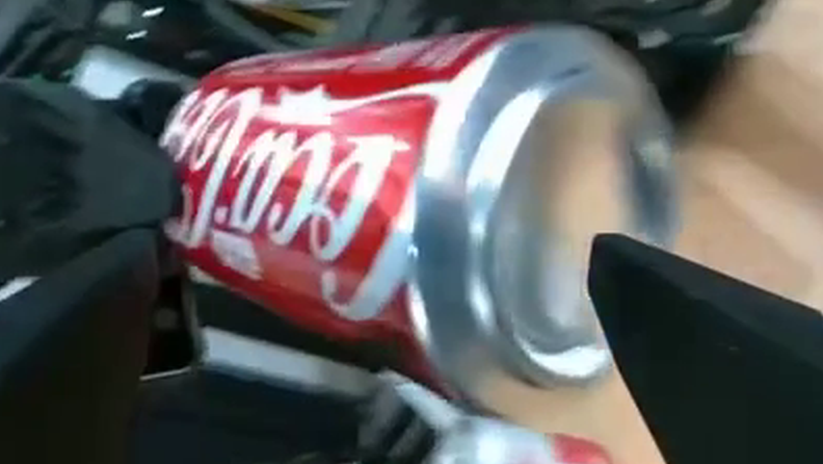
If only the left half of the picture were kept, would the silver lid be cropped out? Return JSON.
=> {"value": "yes"}
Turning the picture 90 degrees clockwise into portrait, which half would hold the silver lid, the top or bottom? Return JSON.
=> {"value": "bottom"}
